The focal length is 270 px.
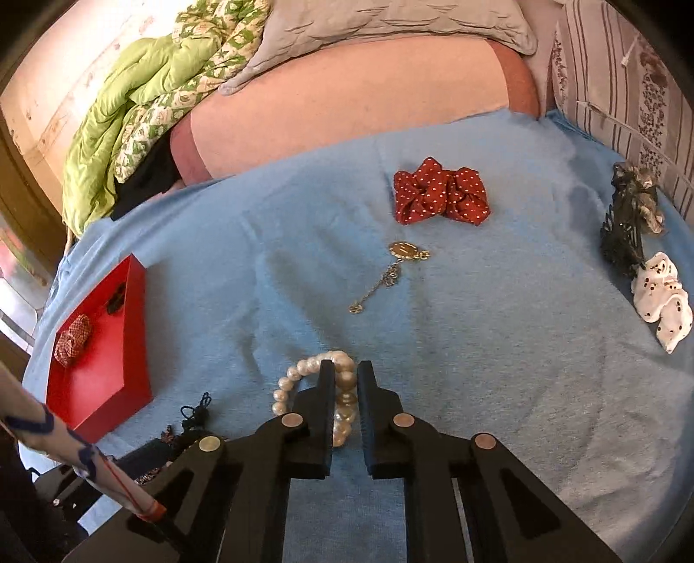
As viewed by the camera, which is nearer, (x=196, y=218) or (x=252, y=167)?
(x=196, y=218)

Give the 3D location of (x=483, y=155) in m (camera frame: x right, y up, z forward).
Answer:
(0.188, 0.190, 0.281)

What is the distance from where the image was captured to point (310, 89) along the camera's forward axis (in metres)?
0.37

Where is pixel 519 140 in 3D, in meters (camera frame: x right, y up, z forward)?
(0.273, 0.242, 0.287)

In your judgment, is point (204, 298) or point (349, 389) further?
point (204, 298)

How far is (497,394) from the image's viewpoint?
131mm

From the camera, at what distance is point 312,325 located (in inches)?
7.75

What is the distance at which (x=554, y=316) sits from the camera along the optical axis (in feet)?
0.47

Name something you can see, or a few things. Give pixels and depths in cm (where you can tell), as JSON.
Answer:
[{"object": "dark hair clip", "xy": [629, 221]}, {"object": "white dotted scrunchie", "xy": [662, 301]}, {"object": "green quilt", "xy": [130, 112]}, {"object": "red dotted scrunchie", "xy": [440, 197], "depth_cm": 20.1}, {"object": "red patterned scrunchie", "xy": [74, 340]}, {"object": "gold pendant chain", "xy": [391, 273]}]

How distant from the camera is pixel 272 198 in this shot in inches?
12.96

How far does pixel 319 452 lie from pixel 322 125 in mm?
497

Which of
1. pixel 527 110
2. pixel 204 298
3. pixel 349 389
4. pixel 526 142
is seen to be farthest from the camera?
pixel 527 110

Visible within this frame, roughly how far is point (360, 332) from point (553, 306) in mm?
147

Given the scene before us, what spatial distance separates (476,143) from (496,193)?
0.14 m

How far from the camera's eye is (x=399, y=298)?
191 millimetres

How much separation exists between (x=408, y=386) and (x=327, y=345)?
6.3 centimetres

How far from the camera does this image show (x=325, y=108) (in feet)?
1.28

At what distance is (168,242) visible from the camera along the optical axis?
351 mm
